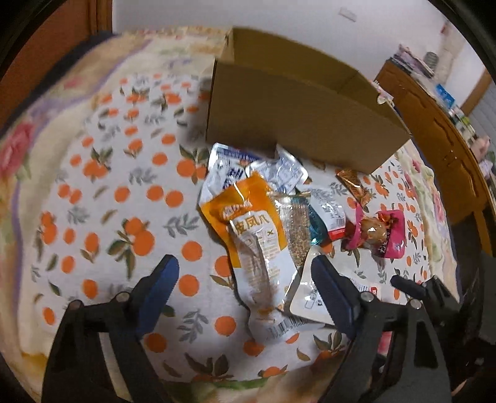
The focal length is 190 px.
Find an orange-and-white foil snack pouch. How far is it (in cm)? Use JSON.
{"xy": [243, 216], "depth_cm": 17.6}
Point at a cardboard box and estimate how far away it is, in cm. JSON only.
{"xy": [278, 90], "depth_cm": 17.2}
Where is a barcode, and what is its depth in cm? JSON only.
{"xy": [291, 322], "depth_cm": 15.3}
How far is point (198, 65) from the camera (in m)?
0.414
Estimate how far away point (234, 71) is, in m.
0.152
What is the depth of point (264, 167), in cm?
23.4
